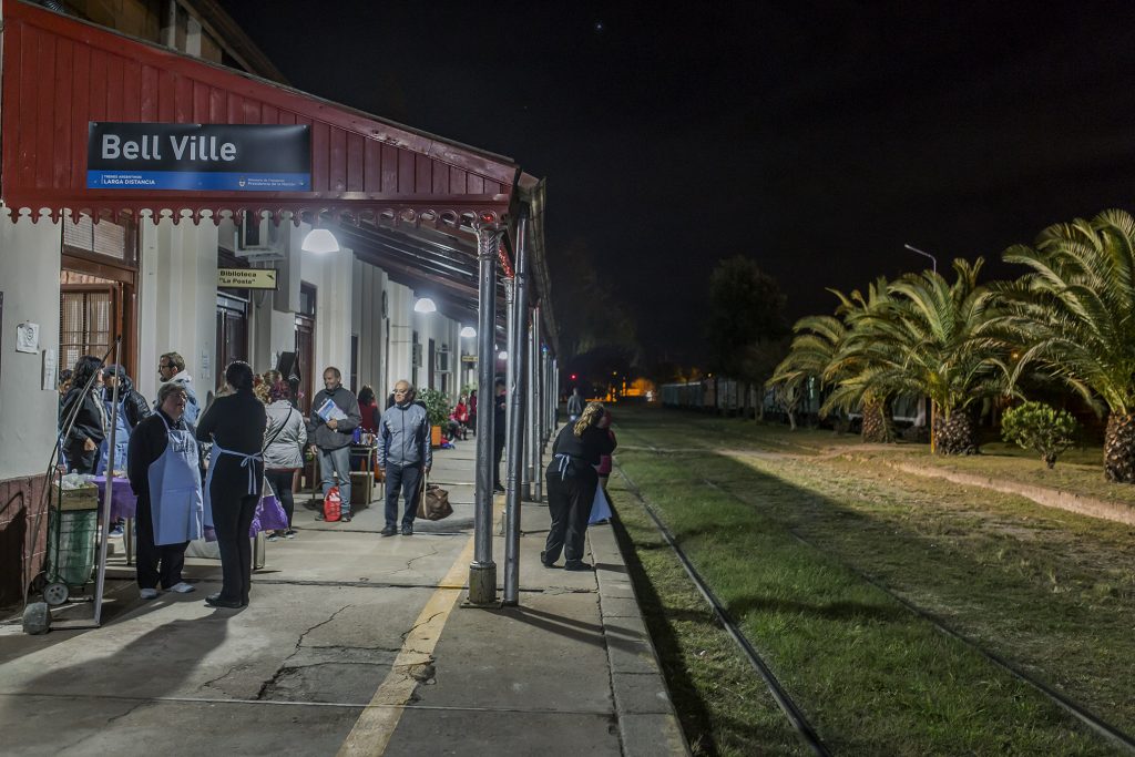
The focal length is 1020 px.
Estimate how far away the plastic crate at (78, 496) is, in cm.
735.9
